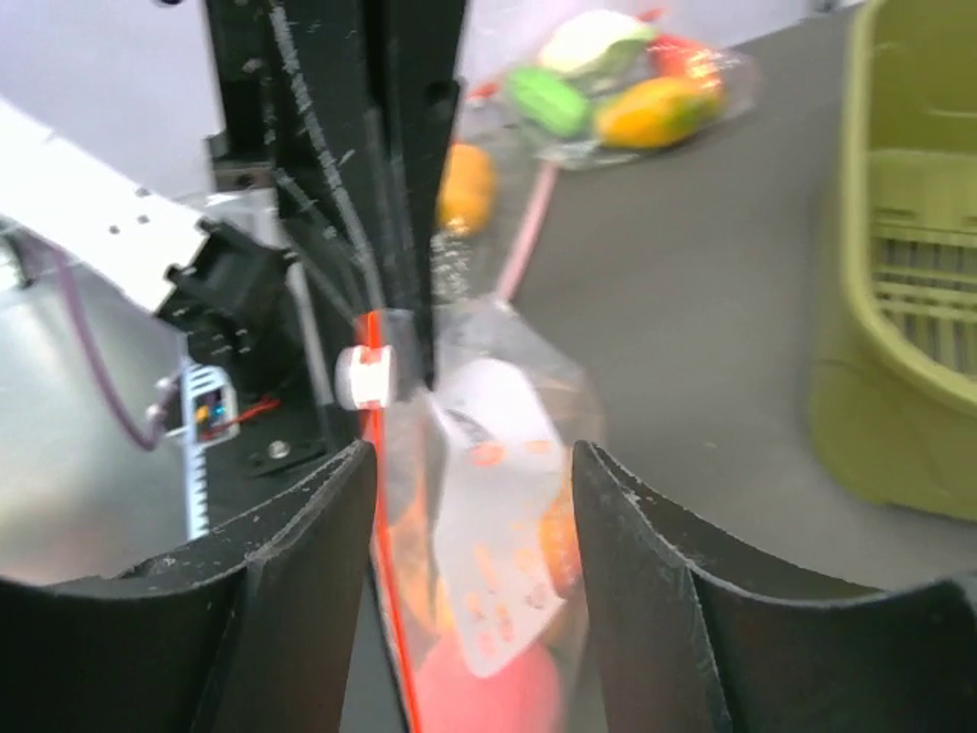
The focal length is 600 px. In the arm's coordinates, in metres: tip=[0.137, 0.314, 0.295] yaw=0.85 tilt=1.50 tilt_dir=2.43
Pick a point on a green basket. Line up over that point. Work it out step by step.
Green basket: pixel (893, 390)
Spot straight below the gripper: (496, 528)
Offset right in the picture: about 0.192 m
Offset up in the picture: about 0.095 m
Picture right, in the arm's axes = (cos(yaw), sin(yaw)) = (cos(0.85), sin(0.85)) = (0.660, 0.751)
Picture up, in the arm's axes = (-sin(yaw), cos(yaw)) = (-0.751, 0.660)
Move = offset right * picture right + offset up * picture up = 0.192 * (0.660, 0.751) + 0.095 * (-0.751, 0.660) = (0.055, 0.207) m
New position = tip + move = (0.137, 0.314) + (0.055, 0.207) = (0.192, 0.521) m
Distance to move = sqrt(0.055^2 + 0.207^2) = 0.214 m
Already lined up (within 0.02 m)? 0.214 >= 0.02, so no
